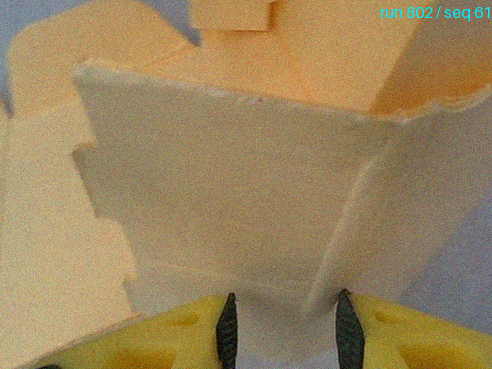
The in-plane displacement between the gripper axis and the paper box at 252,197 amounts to 0.006 m left and 0.031 m up.
